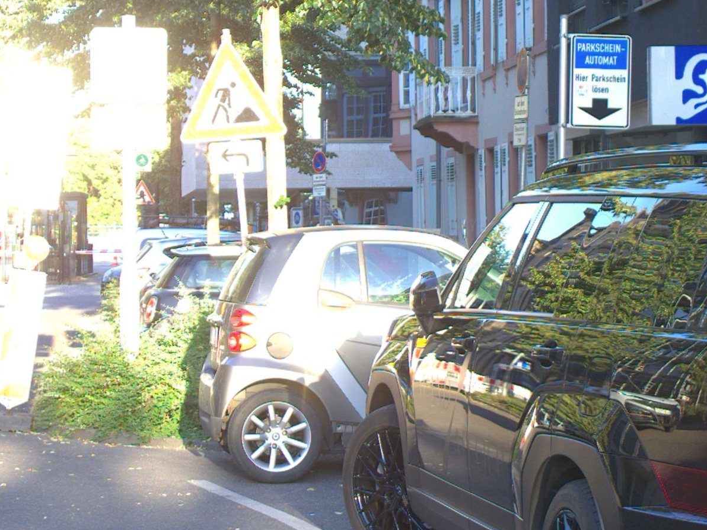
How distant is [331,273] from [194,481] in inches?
59.9

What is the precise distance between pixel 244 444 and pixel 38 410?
6.11 meters

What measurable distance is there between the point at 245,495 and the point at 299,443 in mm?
551

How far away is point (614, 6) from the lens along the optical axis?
2786 centimetres

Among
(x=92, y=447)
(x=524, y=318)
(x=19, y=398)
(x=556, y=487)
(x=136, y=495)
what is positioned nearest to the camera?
(x=556, y=487)

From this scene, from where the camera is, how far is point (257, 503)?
37.5 feet

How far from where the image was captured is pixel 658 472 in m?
5.64

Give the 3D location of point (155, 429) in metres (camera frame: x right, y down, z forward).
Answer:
(-1.45, 1.20, 14.89)

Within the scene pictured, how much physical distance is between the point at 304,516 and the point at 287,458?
130 centimetres

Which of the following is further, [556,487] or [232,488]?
[232,488]

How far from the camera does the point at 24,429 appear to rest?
52.4 ft

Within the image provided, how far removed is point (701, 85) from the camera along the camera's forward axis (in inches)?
817

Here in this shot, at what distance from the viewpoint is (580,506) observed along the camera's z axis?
6.22 metres

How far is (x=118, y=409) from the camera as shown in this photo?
15.3 metres

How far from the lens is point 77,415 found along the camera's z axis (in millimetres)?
15658

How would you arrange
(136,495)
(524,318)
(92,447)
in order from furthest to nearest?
(92,447) → (136,495) → (524,318)

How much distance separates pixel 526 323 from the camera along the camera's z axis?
7.18 meters

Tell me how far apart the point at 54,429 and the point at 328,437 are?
428cm

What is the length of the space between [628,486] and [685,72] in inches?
609

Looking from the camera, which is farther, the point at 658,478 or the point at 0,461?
the point at 0,461

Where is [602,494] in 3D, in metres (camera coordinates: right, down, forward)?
(0.74, 0.68, 6.08)

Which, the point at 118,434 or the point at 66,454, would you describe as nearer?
the point at 66,454

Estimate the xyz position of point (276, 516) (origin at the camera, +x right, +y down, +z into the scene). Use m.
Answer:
(-0.41, 1.31, 10.67)
